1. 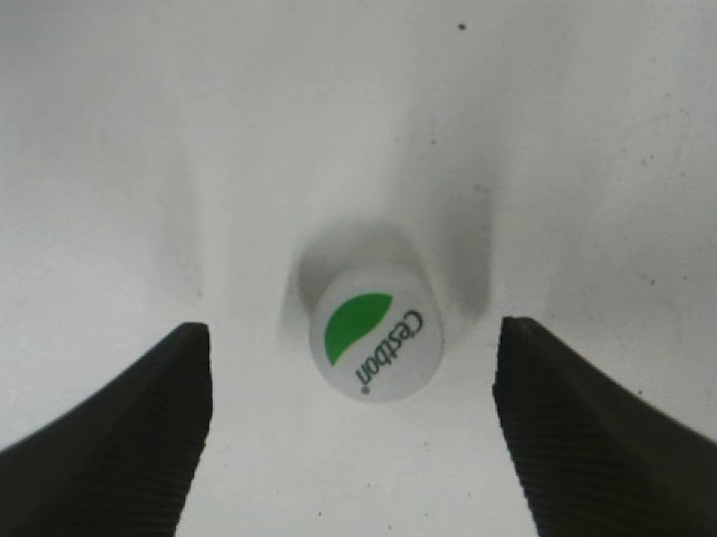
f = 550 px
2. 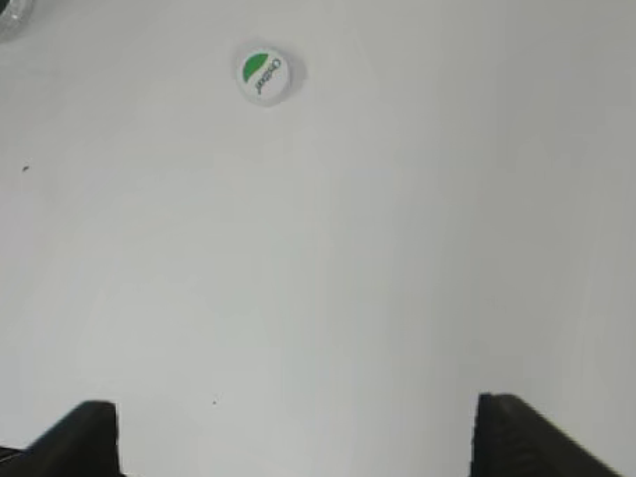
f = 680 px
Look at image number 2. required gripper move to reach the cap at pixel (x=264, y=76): Left: 1.3 cm, up: 3.1 cm, forward: 31.6 cm
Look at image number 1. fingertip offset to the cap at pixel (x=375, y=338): Right: 0.5 cm, up: 0.3 cm, forward: 0.6 cm
